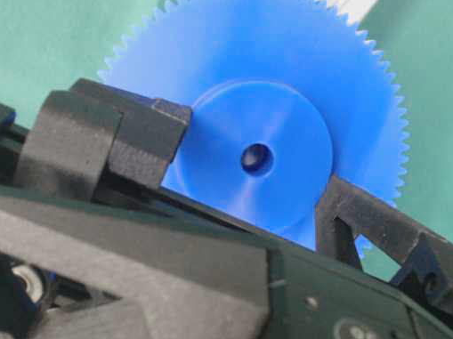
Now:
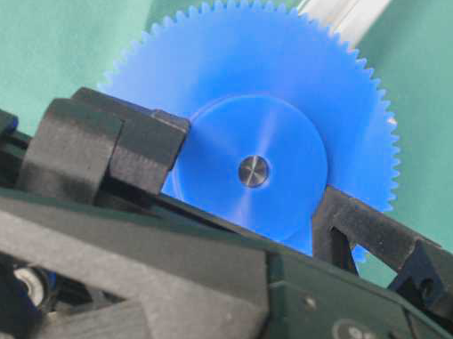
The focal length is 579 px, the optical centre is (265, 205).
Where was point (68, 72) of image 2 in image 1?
[79, 64]
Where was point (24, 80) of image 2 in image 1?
[37, 71]
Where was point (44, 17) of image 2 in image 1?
[58, 12]
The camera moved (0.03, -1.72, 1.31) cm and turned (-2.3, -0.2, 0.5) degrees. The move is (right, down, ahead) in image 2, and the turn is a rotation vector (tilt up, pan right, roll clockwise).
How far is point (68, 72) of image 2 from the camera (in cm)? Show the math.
In image 1: (79, 64)
Lens distortion: small
Without the rotation = (79, 64) rotated by (2.3, 0.2, -0.5) degrees = (78, 41)
Parallax in y = 41 - 72 = -31 px
Pixels from centre = 41 - 205 = -164 px
Depth = (focal length × move down - pixels from centre × move ahead) / parallax = (579 × (-1.72) - (-164) × 1.31) / (-31) = (-995.88 - (-214.84)) / (-31) = -781.04 / (-31) = 25.2 cm
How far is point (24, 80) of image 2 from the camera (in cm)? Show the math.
In image 1: (37, 71)
Lens distortion: small
Without the rotation = (37, 71) rotated by (2.3, 0.2, -0.5) degrees = (36, 48)
Parallax in y = 48 - 80 = -32 px
Pixels from centre = 48 - 205 = -157 px
Depth = (focal length × move down - pixels from centre × move ahead) / parallax = (579 × (-1.72) - (-157) × 1.31) / (-32) = (-995.88 - (-205.67)) / (-32) = -790.21 / (-32) = 24.7 cm
